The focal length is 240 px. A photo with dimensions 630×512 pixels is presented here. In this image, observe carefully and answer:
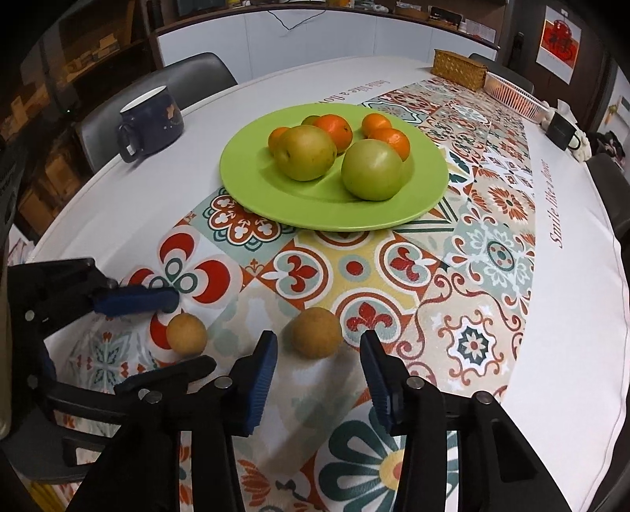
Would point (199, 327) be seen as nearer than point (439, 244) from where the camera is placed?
Yes

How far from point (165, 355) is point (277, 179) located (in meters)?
0.168

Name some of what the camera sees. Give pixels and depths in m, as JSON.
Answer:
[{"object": "plate", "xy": [251, 184], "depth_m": 0.185}, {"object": "dark blue mug", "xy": [151, 117], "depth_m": 0.215}]

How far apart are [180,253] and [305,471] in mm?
177

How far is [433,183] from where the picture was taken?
182mm

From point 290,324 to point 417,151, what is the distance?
0.204 m

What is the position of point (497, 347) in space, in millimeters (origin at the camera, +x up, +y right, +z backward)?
(-53, 126, -131)

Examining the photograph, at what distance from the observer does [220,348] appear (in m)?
0.136

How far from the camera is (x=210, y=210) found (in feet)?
0.633

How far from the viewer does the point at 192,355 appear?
0.123 metres

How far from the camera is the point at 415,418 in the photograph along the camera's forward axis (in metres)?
0.058

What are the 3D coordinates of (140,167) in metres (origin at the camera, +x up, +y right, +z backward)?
(0.145, -0.248, -0.248)

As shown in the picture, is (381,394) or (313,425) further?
(313,425)

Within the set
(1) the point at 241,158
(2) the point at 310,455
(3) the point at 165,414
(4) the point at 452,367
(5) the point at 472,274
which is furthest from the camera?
(1) the point at 241,158

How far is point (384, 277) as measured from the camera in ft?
0.524

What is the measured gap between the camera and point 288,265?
0.165 metres

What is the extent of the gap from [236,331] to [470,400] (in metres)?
0.131

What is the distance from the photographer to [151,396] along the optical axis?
0.200ft
